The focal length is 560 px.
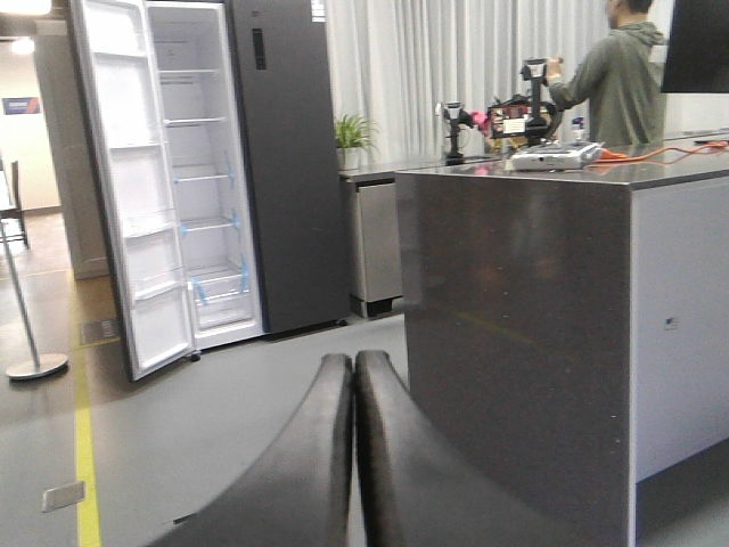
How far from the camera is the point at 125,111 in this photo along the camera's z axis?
2397mm

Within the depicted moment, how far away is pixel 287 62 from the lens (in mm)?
2807

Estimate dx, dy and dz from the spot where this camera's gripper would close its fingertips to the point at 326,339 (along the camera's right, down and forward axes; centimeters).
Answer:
(-13.8, 43.7, 279.9)

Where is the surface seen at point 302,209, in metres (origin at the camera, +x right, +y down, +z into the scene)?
(-0.265, -0.211, 2.948)

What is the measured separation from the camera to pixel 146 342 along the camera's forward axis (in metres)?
2.52

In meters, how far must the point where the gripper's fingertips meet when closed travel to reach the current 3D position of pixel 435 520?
0.06

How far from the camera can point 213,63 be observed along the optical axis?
2.86 m

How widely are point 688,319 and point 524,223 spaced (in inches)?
17.03

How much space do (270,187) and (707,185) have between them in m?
2.11

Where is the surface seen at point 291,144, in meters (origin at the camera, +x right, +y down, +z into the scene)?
(-0.316, -0.538, 2.872)

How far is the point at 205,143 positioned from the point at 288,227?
30.68 inches

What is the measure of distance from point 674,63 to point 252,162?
183.1 centimetres

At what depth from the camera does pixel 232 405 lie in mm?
2278

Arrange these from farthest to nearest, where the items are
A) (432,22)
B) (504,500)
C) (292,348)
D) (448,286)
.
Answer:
(432,22)
(292,348)
(448,286)
(504,500)

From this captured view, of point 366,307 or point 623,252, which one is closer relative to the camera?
point 623,252

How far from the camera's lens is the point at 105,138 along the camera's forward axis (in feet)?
7.49

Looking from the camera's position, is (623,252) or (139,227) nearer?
(623,252)

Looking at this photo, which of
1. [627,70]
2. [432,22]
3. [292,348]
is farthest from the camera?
[432,22]

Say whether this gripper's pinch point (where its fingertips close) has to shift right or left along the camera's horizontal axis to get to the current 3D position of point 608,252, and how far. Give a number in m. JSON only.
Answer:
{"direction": "right", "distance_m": 0.477}

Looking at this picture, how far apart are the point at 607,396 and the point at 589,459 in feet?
0.54

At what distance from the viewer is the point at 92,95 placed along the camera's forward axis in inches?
88.09

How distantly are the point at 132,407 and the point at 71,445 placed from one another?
29.4cm

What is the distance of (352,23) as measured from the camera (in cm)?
361.7

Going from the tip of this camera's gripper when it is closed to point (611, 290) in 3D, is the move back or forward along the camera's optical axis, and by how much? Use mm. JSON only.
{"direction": "forward", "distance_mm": 949}

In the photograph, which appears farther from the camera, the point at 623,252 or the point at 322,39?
the point at 322,39

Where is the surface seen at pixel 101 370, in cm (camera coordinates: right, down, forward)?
(-123.2, 59.7, 277.8)

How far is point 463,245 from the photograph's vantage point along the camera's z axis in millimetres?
1425
